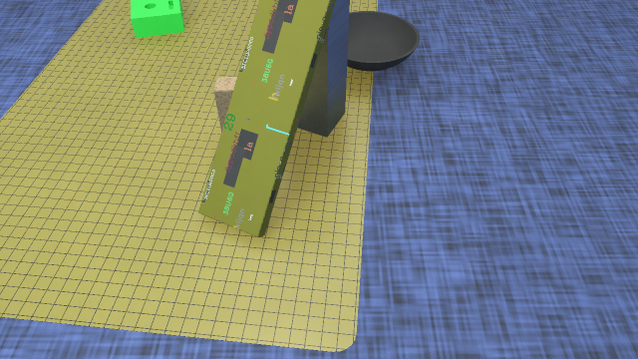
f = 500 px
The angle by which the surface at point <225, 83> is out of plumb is 90 deg.
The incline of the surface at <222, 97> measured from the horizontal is 90 deg.
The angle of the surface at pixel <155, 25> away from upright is 0 deg.
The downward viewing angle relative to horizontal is 46 deg.
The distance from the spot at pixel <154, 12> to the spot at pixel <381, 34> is 9.9 inches.
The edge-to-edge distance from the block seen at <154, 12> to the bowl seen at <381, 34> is 6.3 inches.
